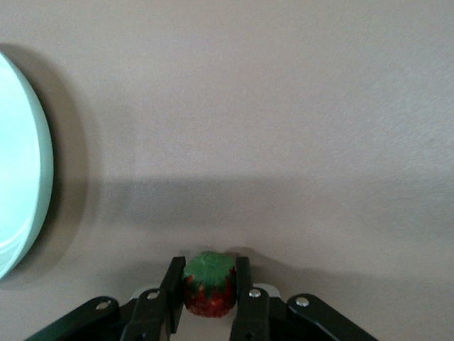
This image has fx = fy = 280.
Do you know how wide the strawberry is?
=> 0.025 metres
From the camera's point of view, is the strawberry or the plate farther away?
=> the plate
